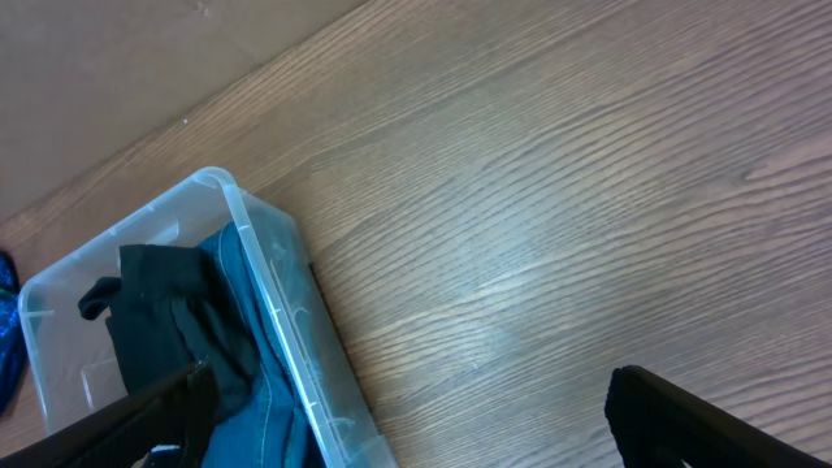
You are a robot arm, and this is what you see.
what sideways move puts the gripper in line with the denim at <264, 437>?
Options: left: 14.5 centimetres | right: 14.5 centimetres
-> left: 14.5 centimetres
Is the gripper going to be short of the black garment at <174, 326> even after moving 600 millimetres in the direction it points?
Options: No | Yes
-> No
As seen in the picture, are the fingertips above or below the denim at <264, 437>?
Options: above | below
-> above
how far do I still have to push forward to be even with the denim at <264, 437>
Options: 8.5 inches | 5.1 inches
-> 8.5 inches
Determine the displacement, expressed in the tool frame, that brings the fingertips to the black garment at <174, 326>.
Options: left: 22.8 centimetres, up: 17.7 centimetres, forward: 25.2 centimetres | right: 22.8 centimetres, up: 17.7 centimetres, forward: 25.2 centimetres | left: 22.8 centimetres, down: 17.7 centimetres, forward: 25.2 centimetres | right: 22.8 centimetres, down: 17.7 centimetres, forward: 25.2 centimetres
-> left: 22.8 centimetres, down: 17.7 centimetres, forward: 25.2 centimetres
